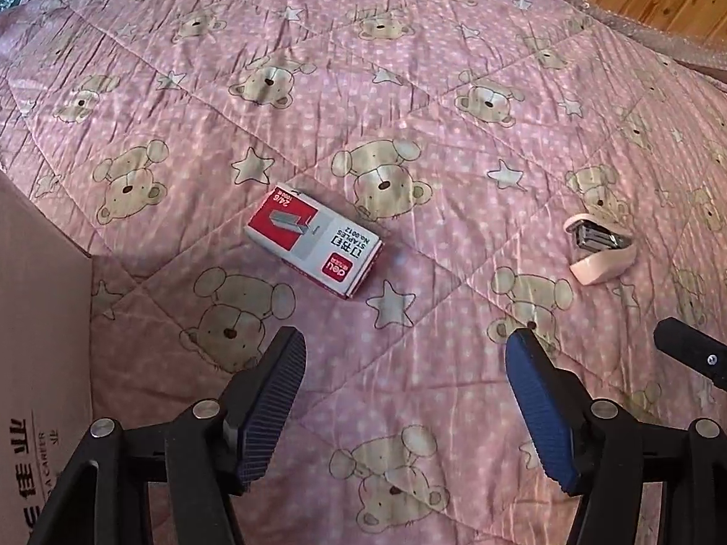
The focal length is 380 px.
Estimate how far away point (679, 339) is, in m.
0.157
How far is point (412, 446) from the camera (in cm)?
17.9
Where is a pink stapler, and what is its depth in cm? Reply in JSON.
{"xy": [609, 248], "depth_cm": 24.1}
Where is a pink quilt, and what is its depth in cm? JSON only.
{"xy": [454, 109], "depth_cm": 28.8}
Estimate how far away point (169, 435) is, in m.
0.062
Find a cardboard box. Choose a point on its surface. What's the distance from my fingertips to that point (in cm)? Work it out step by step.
Where the fingertips would meet: at (404, 333), depth: about 13.1 cm
Cardboard box: at (303, 232), depth: about 20.2 cm
Ahead = object depth - fingertip depth = 20.2 - 13.1 = 7.1 cm
Right of the fingertips: about -5.5 cm
Down from the fingertips: about -3.6 cm
Straight-line distance = sqrt(ahead^2 + right^2 + down^2) = sqrt(7.1^2 + (-5.5)^2 + (-3.6)^2) = 9.7 cm
